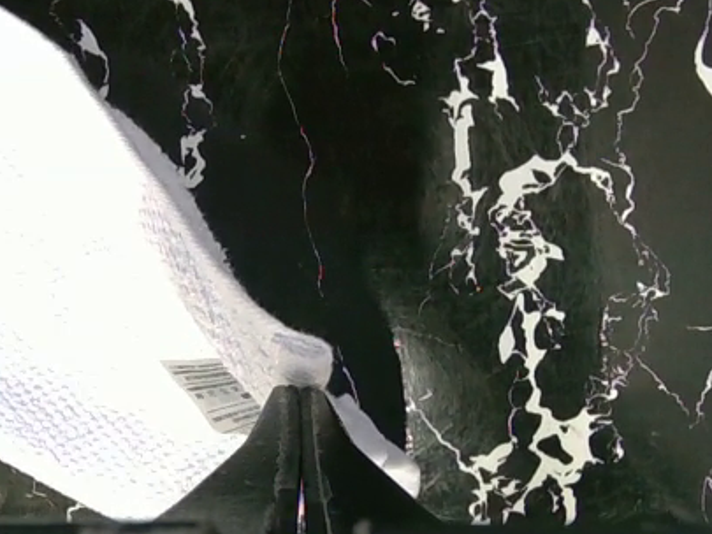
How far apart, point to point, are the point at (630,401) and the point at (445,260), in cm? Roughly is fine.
About 10cm
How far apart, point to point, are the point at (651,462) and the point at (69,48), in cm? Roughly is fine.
About 30cm
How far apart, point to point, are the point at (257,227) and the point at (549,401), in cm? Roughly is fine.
About 14cm
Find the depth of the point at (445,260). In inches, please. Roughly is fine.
About 11in
